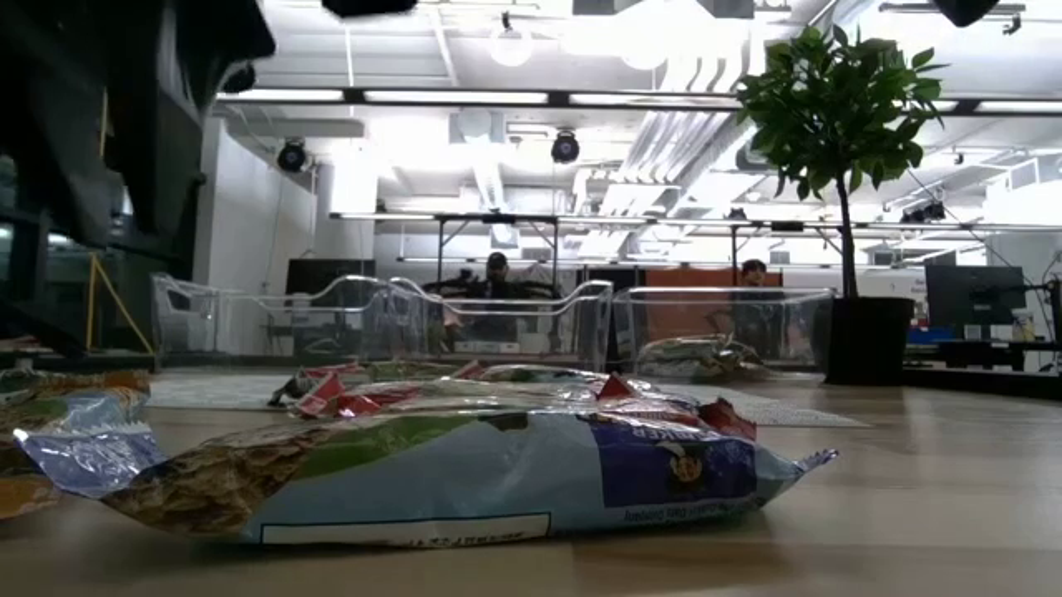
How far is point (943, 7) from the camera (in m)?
0.464
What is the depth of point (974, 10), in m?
0.441
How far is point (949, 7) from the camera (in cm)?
46.0
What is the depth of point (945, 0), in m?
0.460
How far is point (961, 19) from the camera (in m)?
0.452
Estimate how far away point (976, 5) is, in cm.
43.4
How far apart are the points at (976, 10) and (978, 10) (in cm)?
0.3
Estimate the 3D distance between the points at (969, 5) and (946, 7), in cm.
2.4
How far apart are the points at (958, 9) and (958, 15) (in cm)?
0.7
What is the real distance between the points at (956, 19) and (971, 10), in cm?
1.6
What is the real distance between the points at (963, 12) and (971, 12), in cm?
0.8
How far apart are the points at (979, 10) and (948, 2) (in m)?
0.026
